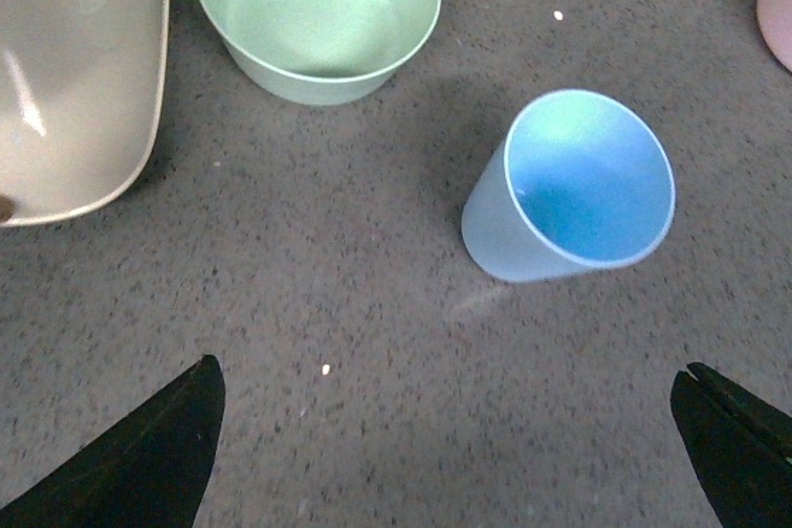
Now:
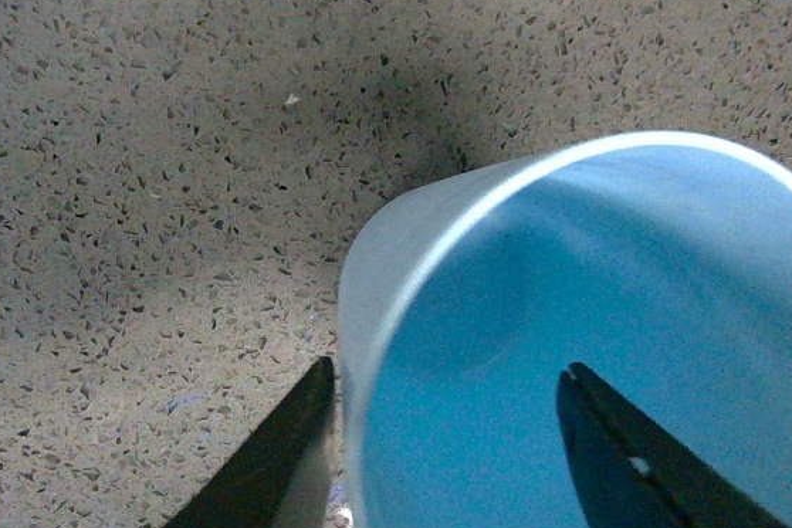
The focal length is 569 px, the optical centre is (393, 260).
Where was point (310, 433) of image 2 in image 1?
on the gripper
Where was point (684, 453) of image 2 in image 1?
on the gripper
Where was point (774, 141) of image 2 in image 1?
out of view
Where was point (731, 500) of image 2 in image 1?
on the gripper
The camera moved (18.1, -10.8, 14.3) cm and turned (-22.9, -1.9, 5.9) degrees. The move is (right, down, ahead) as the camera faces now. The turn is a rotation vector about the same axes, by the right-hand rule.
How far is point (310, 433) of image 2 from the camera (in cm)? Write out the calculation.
Match in image 1: it moves with the camera, so can't triangulate
Depth ≈ 7.9 cm
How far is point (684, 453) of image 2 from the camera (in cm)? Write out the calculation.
Match in image 1: it moves with the camera, so can't triangulate
Depth ≈ 7.5 cm
